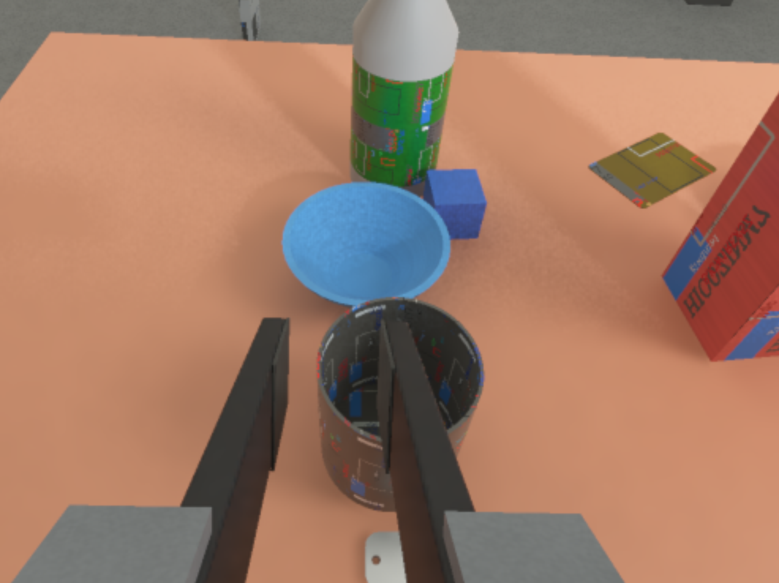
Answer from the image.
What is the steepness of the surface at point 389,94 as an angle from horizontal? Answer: 90°
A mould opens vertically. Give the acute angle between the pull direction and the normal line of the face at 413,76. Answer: 90°
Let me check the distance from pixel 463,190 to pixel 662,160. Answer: 18.7 centimetres
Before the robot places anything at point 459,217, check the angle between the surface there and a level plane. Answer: 90°
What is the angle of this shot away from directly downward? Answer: 38°
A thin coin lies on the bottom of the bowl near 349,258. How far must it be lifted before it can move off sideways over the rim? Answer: 3.4 centimetres
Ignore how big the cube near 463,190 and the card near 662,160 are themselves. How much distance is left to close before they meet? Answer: 10.6 centimetres
